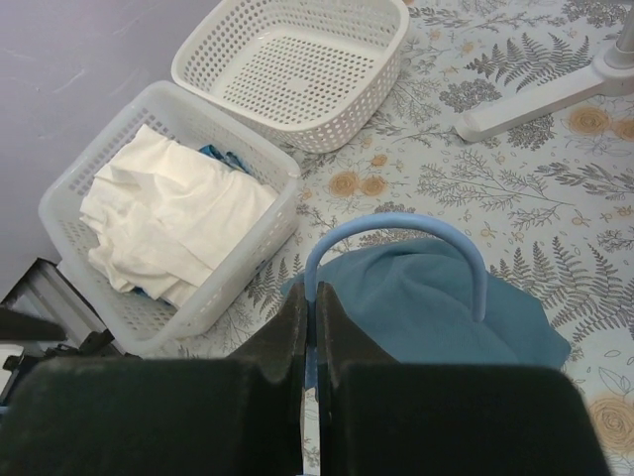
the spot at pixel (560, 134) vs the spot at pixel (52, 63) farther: spot at pixel (52, 63)
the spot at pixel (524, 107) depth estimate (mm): 447
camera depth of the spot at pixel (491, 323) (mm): 346
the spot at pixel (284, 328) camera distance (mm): 96
